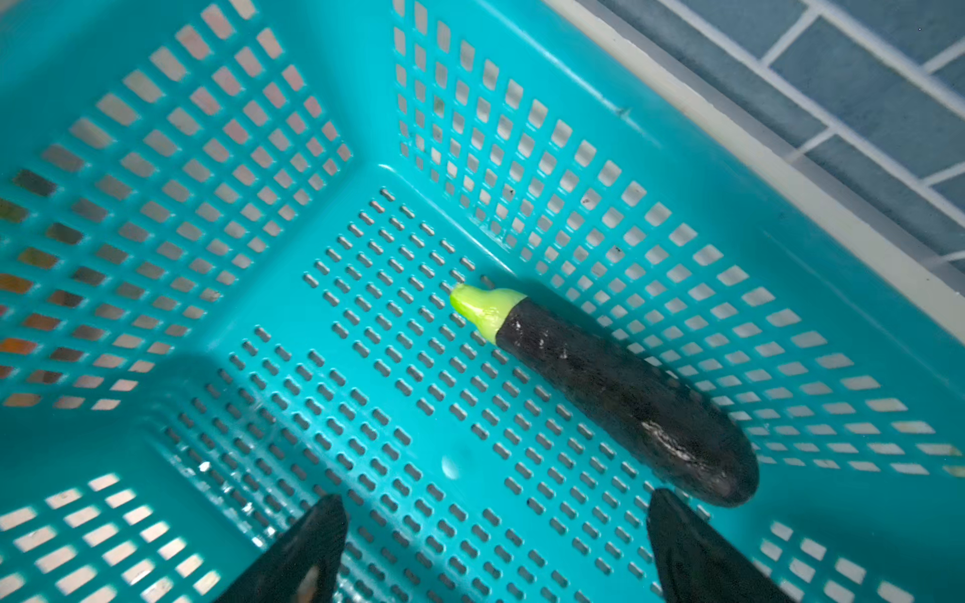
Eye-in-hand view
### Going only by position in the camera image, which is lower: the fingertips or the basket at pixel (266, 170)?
The fingertips

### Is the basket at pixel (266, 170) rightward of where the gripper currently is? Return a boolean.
False

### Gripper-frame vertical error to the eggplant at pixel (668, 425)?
Down: 26 mm

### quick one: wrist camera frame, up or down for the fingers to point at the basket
Up

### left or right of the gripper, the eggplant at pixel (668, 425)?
Right

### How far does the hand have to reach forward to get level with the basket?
Approximately 109 mm

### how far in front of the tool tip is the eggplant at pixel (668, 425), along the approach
Approximately 56 mm

